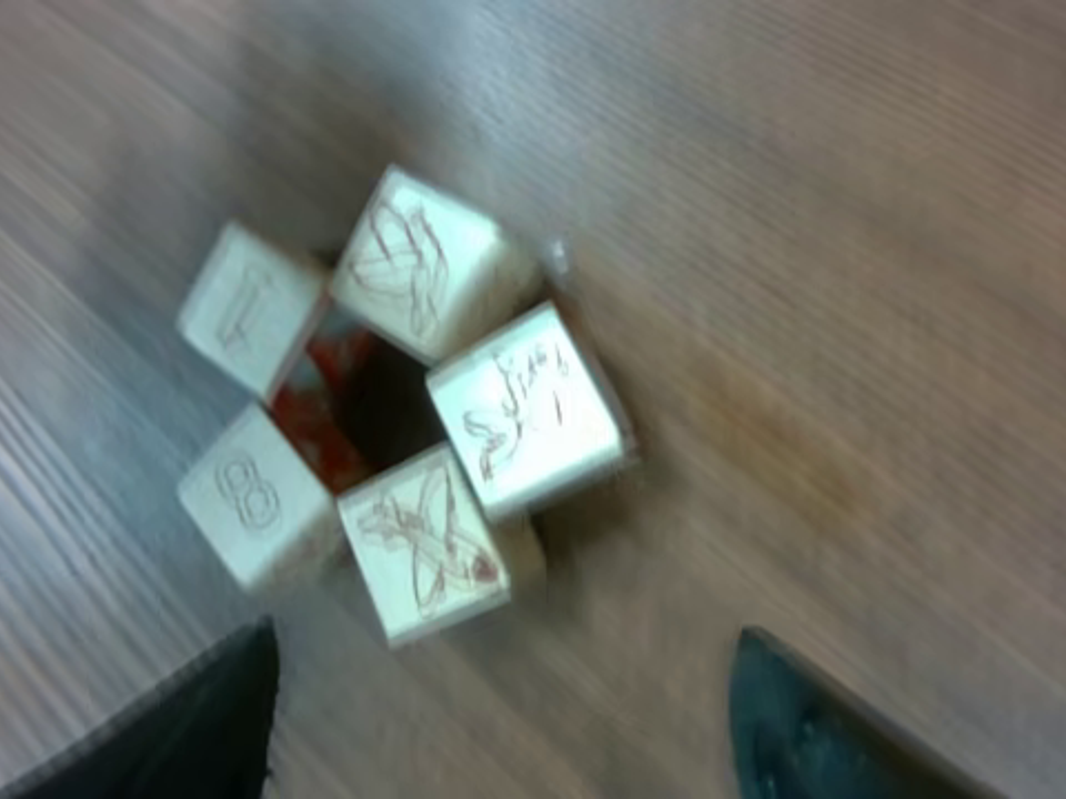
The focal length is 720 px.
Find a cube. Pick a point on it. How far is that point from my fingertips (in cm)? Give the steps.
Where the fingertips would meet: pixel (502, 661), depth ≈ 9.5 cm
Cube: pixel (445, 564), depth ≈ 14.1 cm
Ahead = object depth − fingertip depth = 14.1 − 9.5 = 4.6 cm
Right of the fingertips ≈ -1.1 cm
Down from the fingertips ≈ -0.2 cm
Total distance = √(ahead² + right² + down²) = √(4.6² + (-1.1)² + (-0.2)²) = 4.7 cm
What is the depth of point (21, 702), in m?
0.213
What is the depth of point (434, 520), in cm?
14.3
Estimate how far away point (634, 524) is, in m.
0.161
